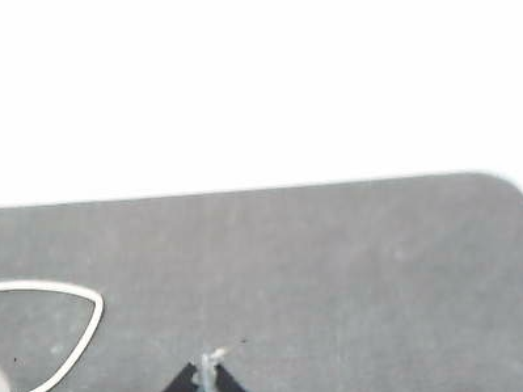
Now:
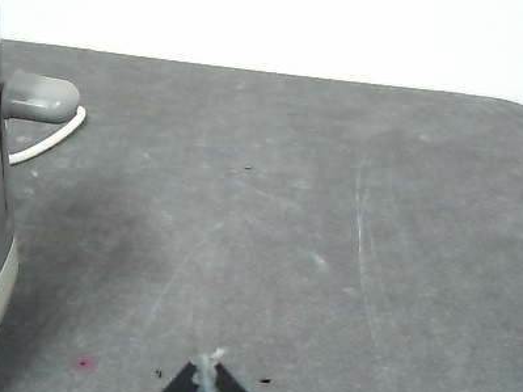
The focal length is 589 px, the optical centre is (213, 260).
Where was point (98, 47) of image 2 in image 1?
[105, 191]
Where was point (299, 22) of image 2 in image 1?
[278, 140]
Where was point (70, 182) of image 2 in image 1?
out of view
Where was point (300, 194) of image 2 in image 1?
[293, 364]
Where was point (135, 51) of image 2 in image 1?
[137, 189]
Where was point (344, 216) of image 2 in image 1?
[331, 387]
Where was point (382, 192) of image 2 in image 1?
[364, 343]
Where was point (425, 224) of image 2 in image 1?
[401, 381]
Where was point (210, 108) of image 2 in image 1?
[209, 257]
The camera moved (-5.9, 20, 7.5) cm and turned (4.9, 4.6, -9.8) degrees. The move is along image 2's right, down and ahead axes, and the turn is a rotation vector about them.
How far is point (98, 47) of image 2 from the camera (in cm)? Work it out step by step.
Match in image 1: (105, 191)
Lens distortion: small
Without the rotation = (105, 191) rotated by (-4.9, -4.6, 9.8) degrees = (66, 219)
Parallax in y = 219 - 47 = 172 px
Pixels from centre = 219 - 260 = -41 px
Depth = (focal length · move down - pixels from centre · move ahead) / parallax = (589 · 20 - (-41) · 7.5) / 172 = (11780 - (-307.5)) / 172 = 12087.5 / 172 = 70.3 cm
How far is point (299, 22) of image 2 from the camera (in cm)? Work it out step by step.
Match in image 1: (278, 140)
Lens distortion: small
Without the rotation = (278, 140) rotated by (-4.9, -4.6, 9.8) degrees = (245, 201)
Parallax in y = 201 - 22 = 179 px
Pixels from centre = 201 - 260 = -59 px
Depth = (focal length · move down - pixels from centre · move ahead) / parallax = (589 · 20 - (-59) · 7.5) / 179 = (11780 - (-442.5)) / 179 = 12222.5 / 179 = 68.3 cm
